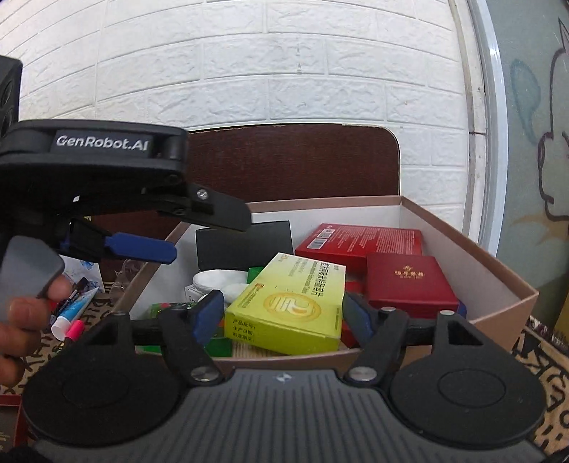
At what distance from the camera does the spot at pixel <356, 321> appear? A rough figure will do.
about 110 millimeters
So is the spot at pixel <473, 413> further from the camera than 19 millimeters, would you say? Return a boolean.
true
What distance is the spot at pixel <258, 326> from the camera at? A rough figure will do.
about 142 millimeters
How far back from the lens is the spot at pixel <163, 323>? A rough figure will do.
about 81 millimeters
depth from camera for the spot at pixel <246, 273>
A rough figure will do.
about 273 millimeters
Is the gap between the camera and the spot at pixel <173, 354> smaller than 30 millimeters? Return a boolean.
false
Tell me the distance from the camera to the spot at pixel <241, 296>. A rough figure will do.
about 163 millimeters
